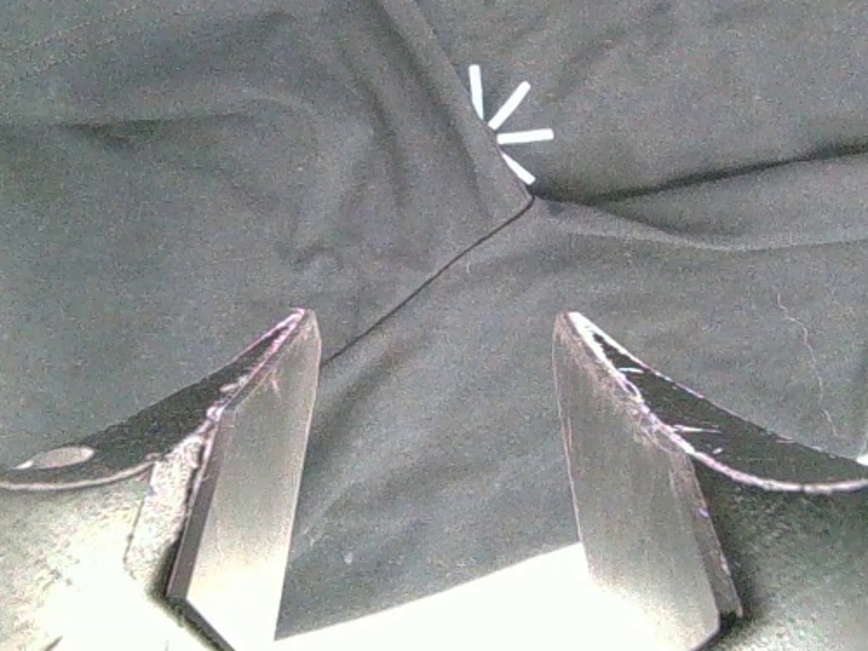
[request] In the photo, does the starburst located at (x=506, y=138) appear to the left of the hand?
[reply] No.
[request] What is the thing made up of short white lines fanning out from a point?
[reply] It is a white burst-shaped design, apparently a logo printed on the dark cloth.
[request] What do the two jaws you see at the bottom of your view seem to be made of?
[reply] They seem to be made of metal.
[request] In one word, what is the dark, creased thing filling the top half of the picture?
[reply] Fabric.
